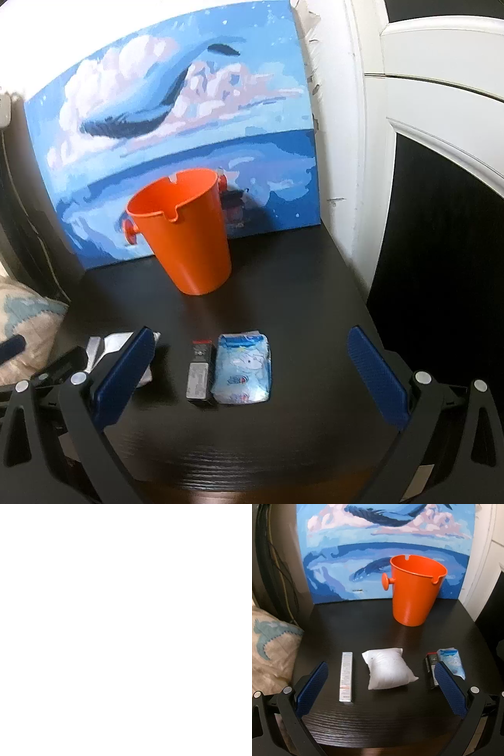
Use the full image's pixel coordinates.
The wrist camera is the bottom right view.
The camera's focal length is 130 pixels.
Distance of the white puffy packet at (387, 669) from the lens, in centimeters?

around 18.1 cm

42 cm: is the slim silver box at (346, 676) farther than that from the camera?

nope

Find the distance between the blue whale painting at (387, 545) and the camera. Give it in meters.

around 0.265 m

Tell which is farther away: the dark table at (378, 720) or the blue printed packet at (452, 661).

the blue printed packet

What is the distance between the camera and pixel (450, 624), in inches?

around 12.2 in

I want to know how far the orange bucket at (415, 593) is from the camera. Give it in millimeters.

around 225 mm

